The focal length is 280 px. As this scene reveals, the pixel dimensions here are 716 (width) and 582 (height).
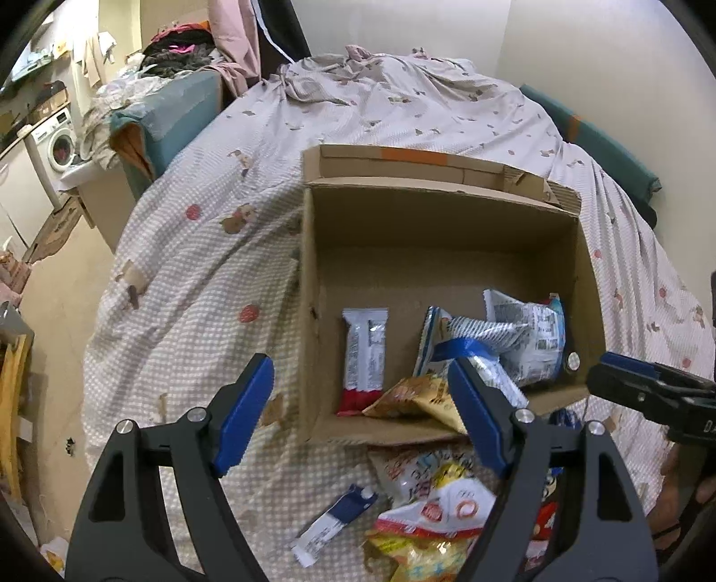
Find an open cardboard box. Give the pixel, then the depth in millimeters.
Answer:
[308, 313], 185 millimeters

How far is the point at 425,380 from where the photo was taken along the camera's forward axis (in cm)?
21.3

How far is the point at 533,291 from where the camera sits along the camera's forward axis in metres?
0.304

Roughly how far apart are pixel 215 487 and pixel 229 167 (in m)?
0.448

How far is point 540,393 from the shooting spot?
0.721 ft

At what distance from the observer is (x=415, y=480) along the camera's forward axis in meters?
0.177

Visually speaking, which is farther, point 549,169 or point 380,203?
point 549,169

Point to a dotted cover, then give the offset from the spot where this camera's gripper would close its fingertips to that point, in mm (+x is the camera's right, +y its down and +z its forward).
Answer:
(188, 277), offset (-208, -47, 159)

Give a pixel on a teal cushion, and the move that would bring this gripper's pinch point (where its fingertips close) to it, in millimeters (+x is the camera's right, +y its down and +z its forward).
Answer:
(178, 112), offset (-310, -334, 194)

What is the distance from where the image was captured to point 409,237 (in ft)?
0.925

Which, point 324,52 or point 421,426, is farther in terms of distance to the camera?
point 324,52

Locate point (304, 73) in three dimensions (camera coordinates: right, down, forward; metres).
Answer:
(-0.217, -0.844, 0.831)

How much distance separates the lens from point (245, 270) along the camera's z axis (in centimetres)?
30.9

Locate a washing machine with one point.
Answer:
(58, 143)

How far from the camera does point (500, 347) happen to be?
0.221 meters

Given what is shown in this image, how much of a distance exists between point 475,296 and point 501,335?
0.283 ft

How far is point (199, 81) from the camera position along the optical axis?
39.8cm

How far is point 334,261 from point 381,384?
0.444ft

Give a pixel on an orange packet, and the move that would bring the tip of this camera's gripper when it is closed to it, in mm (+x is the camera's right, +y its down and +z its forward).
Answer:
(418,399), offset (45, 49, 62)

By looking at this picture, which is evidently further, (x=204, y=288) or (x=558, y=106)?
(x=558, y=106)

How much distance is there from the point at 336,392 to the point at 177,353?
0.172m

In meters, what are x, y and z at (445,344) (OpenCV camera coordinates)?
(0.076, 0.051, 0.235)
